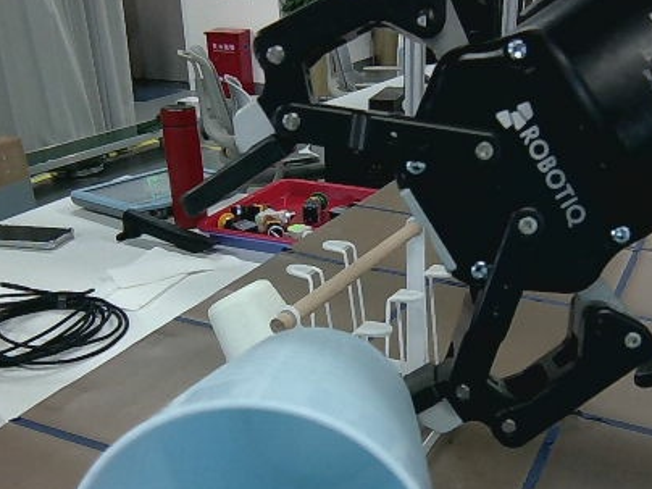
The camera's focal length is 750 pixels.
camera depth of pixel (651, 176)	20.1 centimeters
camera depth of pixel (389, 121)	21.6 centimeters
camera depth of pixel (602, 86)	19.7 centimeters
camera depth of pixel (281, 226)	133.9 centimeters
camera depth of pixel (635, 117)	19.6 centimeters
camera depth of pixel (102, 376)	80.7 centimeters
